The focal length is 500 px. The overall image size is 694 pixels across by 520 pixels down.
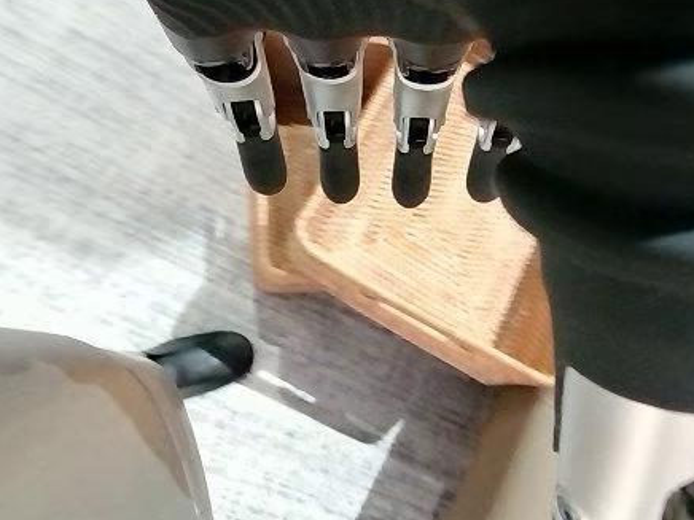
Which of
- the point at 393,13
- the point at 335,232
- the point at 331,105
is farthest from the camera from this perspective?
the point at 335,232

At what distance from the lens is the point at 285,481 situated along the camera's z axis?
0.565 m

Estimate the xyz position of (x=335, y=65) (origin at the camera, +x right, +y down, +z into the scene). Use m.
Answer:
(-0.003, -0.054, 0.146)

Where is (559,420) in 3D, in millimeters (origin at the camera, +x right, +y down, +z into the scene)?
(37, 28, 83)

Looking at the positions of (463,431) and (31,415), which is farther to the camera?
(463,431)

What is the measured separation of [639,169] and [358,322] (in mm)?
580

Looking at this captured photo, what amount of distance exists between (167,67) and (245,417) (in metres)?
0.423

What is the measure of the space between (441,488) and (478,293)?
0.265m

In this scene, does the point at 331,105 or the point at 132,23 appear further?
the point at 132,23

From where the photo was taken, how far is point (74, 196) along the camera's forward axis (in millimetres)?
569

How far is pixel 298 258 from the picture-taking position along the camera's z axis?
453mm

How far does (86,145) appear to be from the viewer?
0.583m

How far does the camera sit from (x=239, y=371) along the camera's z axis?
1.841 feet

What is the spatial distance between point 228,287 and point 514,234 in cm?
33.6

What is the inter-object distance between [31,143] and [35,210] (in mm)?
75

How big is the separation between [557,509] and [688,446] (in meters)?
0.033

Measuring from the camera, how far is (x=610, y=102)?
0.166ft

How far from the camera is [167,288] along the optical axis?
57.4 centimetres

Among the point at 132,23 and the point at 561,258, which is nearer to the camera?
the point at 561,258

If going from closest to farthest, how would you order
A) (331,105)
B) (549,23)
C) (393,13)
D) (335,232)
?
(549,23) → (393,13) → (331,105) → (335,232)

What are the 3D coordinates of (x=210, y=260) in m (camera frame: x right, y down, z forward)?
(-0.159, 0.001, 0.592)

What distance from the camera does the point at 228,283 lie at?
59.2 centimetres

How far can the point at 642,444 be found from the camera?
7.0cm
